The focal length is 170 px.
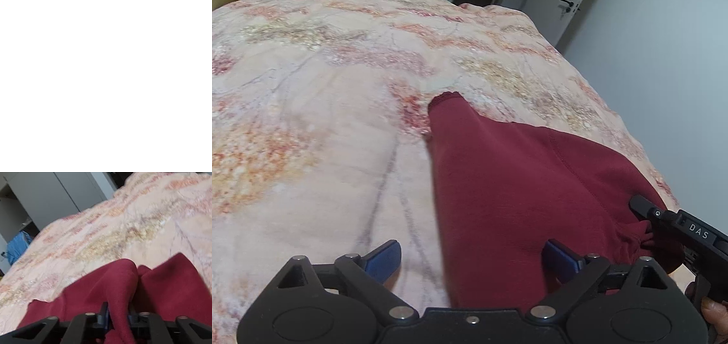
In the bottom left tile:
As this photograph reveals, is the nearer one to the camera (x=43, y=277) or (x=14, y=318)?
(x=14, y=318)

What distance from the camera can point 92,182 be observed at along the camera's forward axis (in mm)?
2572

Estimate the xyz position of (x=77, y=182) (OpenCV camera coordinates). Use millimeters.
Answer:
(-470, -1201, 2571)

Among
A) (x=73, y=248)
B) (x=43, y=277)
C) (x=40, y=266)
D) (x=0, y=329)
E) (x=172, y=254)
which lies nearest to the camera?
(x=172, y=254)

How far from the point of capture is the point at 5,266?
96.91 inches

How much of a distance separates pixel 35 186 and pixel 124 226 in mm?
2692

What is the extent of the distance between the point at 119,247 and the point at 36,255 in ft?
3.06

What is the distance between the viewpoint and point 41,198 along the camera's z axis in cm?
268.6

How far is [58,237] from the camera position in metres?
1.23

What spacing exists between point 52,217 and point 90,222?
2143mm

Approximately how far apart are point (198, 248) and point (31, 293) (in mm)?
484

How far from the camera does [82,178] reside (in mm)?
2546

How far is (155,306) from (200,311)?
0.131ft

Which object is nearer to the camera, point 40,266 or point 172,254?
point 172,254

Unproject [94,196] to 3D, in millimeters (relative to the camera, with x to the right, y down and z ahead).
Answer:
(-187, -984, 2663)

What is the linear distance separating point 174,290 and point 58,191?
2859 millimetres

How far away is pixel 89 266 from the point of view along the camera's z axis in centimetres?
40.7

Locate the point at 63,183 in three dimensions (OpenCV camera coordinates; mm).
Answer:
(-699, -1215, 2577)

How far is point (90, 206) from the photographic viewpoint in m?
2.73

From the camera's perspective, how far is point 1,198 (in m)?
2.91

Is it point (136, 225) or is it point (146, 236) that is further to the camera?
point (136, 225)

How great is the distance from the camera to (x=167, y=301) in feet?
0.47

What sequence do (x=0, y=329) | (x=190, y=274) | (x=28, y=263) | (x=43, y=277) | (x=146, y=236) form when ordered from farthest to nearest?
(x=28, y=263)
(x=43, y=277)
(x=0, y=329)
(x=146, y=236)
(x=190, y=274)
